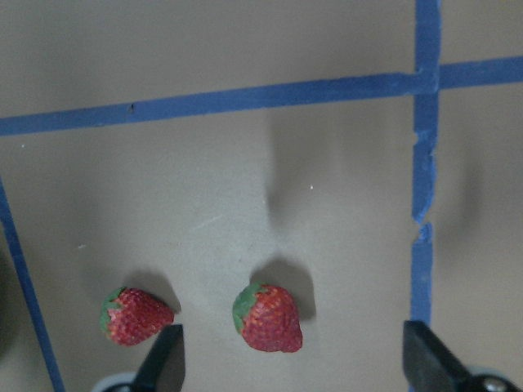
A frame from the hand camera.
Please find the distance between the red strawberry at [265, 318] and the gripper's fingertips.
The red strawberry at [265, 318] is 2.2 centimeters away.
